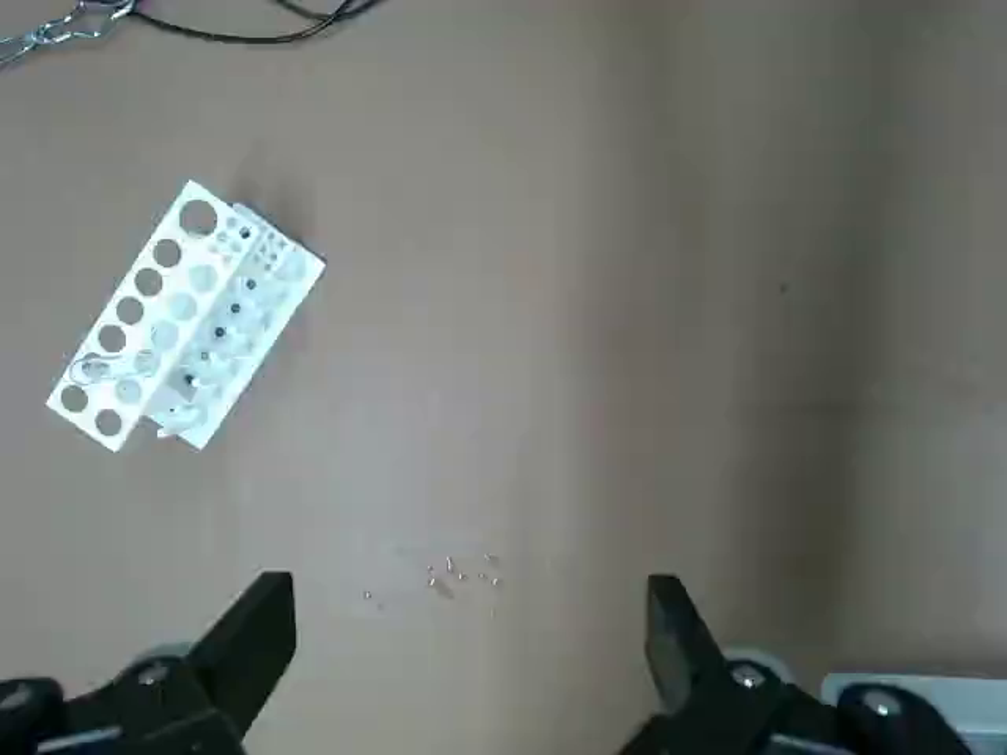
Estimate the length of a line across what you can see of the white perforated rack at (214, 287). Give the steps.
Actual span ≈ 13.8 cm
Opposite edges: (118, 288), (251, 377)
Span in pixels = √((251 − 118)² + (377 − 288)²) = 160 px
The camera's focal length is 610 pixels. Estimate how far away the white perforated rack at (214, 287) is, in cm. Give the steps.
Distance from the camera = focal length × actual span ÷ span in pixels = 610 × 13.8 ÷ 160 = 52.6 cm
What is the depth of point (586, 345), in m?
0.58
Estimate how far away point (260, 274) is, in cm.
55.8
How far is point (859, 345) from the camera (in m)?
0.57
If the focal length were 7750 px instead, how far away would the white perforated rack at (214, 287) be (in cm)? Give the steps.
Distance from the camera = focal length × actual span ÷ span in pixels = 7750 × 13.8 ÷ 160 = 668.4 cm
